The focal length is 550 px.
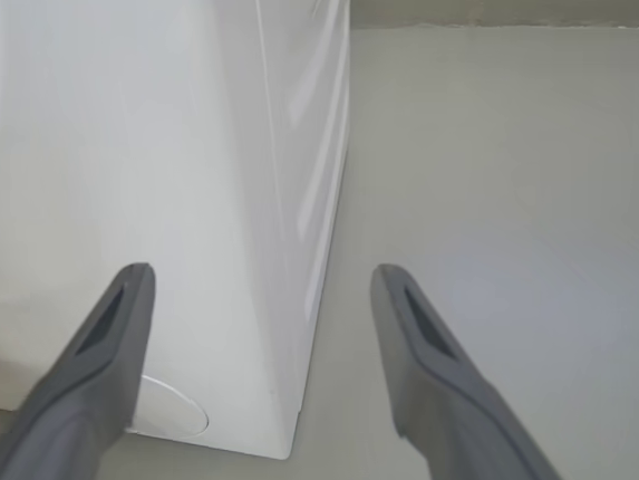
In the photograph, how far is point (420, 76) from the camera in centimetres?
78.9

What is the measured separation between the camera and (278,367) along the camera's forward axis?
33.0cm

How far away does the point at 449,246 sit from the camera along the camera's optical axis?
57.6cm

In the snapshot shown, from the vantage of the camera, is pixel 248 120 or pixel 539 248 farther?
pixel 539 248

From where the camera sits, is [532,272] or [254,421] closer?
[254,421]

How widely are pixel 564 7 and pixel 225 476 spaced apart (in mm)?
799

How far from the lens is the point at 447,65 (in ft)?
2.637

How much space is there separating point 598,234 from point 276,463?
1.254ft

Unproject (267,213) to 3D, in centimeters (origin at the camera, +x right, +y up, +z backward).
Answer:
(-2.5, 1.2, -25.9)

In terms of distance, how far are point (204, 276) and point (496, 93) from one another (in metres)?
0.611

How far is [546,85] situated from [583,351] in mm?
406

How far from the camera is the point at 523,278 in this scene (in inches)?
21.47

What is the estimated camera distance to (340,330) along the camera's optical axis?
20.19 inches

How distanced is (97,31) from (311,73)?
197 mm

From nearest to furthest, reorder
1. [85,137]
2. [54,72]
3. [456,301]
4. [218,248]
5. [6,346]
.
1. [54,72]
2. [85,137]
3. [218,248]
4. [6,346]
5. [456,301]

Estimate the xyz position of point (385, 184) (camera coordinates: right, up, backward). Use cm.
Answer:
(7.5, 6.4, -64.0)

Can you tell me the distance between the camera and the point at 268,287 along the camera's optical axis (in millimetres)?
279

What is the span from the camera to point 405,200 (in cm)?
62.4

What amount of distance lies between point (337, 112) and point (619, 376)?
32.0 cm

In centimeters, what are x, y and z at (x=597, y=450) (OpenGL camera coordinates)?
(19.8, -15.0, -43.4)

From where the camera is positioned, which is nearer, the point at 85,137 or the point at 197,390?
the point at 85,137

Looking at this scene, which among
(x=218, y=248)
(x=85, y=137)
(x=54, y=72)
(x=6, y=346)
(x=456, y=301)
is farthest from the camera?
(x=456, y=301)

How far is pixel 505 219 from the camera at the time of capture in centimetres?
59.9
